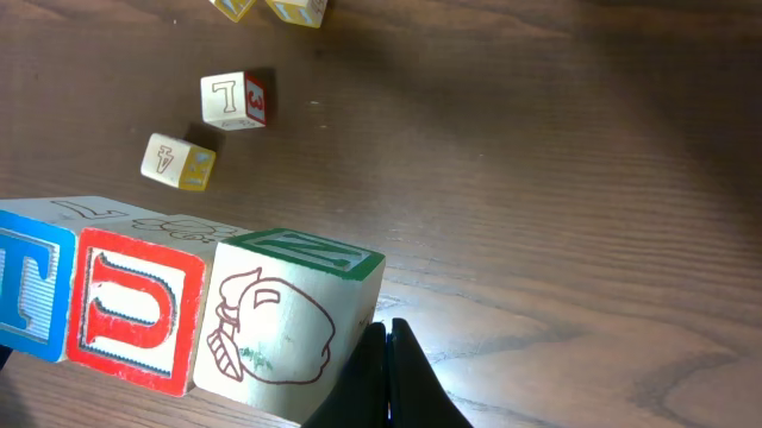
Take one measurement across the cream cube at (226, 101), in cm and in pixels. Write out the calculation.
Actual span ~ 3.9 cm
Endpoints: (203, 103), (265, 99)
Span in the image = sqrt((265 - 203)**2 + (103 - 99)**2) = 62 px
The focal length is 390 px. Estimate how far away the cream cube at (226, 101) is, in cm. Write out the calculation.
Distance from the camera = focal length * actual span / span in the image = 390 * 3.9 / 62 = 24.5 cm
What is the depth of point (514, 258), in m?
0.24
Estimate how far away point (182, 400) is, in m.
0.28
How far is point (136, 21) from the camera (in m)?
0.29
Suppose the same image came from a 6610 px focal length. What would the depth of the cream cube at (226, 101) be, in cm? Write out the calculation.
Distance from the camera = focal length * actual span / span in the image = 6610 * 3.9 / 62 = 415.8 cm
